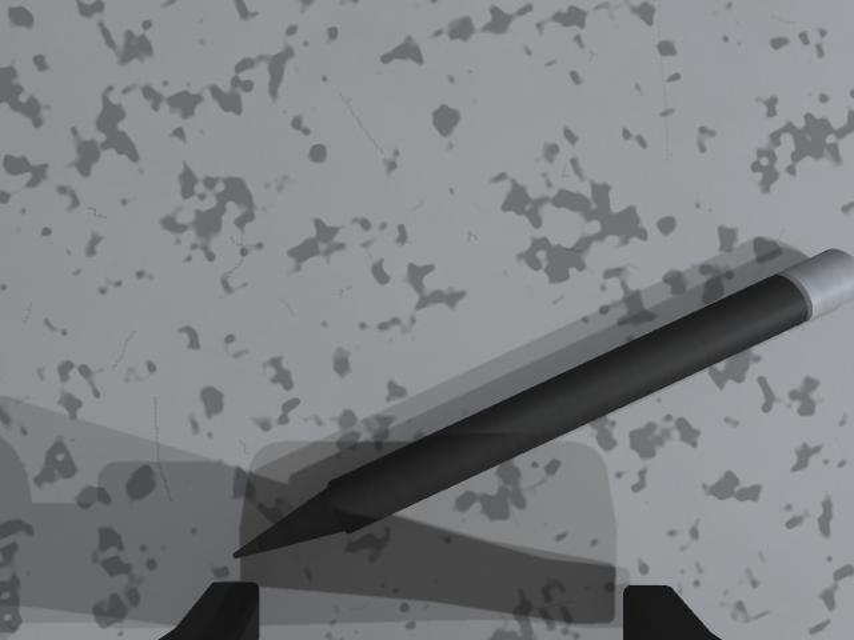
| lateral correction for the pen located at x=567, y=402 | Right |
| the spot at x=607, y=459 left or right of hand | Right |
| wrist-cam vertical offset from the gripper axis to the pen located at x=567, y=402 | 41 mm up |
